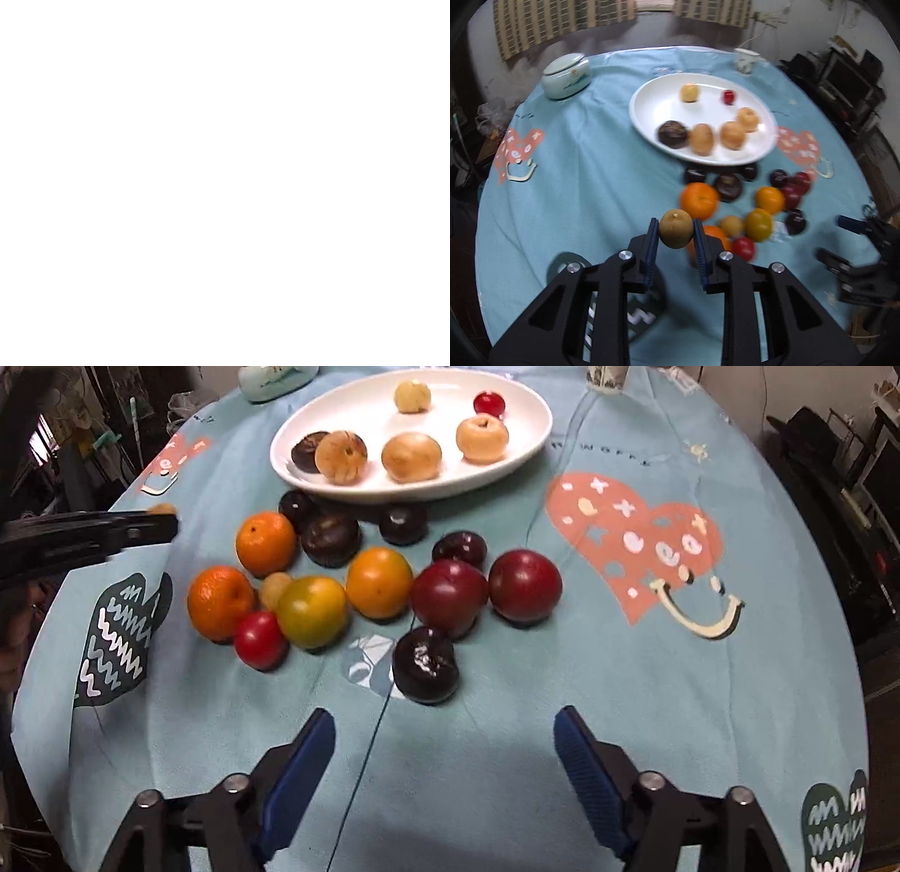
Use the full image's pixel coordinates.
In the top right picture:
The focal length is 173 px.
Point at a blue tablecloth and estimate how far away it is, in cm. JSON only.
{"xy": [585, 180], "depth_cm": 21.4}
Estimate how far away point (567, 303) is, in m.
0.04
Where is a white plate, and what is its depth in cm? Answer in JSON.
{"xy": [647, 112], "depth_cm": 28.0}
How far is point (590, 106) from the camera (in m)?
0.30
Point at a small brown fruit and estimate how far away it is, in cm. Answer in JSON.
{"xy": [675, 233], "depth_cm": 11.4}
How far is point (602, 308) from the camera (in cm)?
4.3
